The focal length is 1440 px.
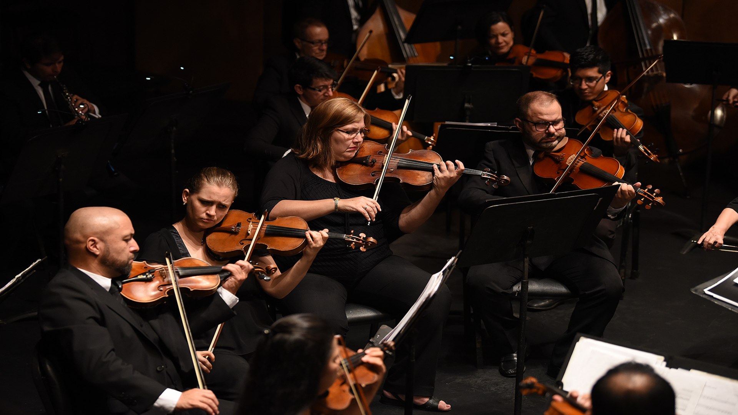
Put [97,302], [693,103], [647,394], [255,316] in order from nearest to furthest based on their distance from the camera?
[647,394]
[97,302]
[255,316]
[693,103]

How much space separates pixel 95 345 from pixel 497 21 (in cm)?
613

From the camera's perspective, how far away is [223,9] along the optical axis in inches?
562

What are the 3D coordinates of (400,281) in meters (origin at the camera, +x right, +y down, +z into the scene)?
(0.13, 0.31, 6.04)

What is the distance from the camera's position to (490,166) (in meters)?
6.89

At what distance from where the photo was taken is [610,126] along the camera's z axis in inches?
303

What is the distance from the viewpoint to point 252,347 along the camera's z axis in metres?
5.54

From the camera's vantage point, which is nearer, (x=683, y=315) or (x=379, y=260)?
(x=379, y=260)

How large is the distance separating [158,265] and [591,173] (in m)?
2.45

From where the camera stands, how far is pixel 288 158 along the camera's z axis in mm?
6484

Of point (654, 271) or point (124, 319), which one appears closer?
point (124, 319)

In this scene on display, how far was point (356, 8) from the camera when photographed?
1112 centimetres

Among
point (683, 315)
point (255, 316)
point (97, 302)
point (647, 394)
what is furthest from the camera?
point (683, 315)

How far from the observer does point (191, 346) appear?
4488 millimetres

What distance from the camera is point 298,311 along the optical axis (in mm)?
5676

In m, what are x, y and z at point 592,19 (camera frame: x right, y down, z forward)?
(1.83, -1.54, 11.73)

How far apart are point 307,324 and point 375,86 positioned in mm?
6541

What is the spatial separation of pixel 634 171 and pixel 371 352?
4040mm

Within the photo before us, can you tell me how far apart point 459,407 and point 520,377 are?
588 millimetres

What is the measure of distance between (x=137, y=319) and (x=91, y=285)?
0.78ft

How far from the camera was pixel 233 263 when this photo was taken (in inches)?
214

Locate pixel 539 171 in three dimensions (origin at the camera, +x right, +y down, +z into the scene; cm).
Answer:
(80, -17, 674)

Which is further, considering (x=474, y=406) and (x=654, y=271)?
(x=654, y=271)
